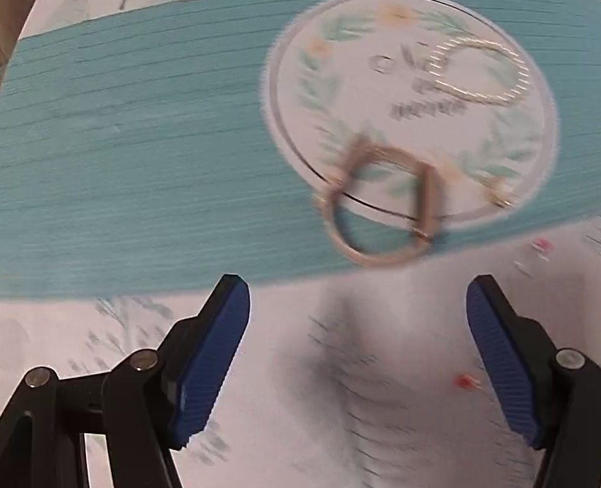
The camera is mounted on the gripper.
I want to know how far the teal mat at (124, 166) is from the camera.
8.8 in.
I want to know how far the pale-strapped watch at (380, 210) is from the camera.
8.3 in.
I want to know how far the spot at pixel (271, 353) is from the camera.
7.5 in.
